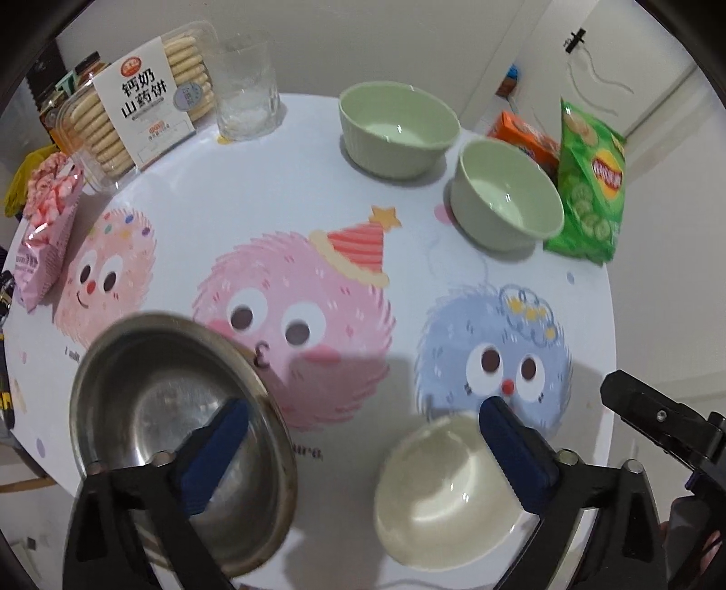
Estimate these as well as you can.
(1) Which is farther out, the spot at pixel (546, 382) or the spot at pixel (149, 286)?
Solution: spot at pixel (546, 382)
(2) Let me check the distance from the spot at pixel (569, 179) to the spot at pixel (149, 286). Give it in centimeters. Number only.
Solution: 44.3
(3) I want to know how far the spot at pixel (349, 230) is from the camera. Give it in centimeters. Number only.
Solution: 23.5
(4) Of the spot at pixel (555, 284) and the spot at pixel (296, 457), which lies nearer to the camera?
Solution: spot at pixel (296, 457)
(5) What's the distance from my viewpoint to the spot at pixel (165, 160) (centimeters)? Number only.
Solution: 22.7
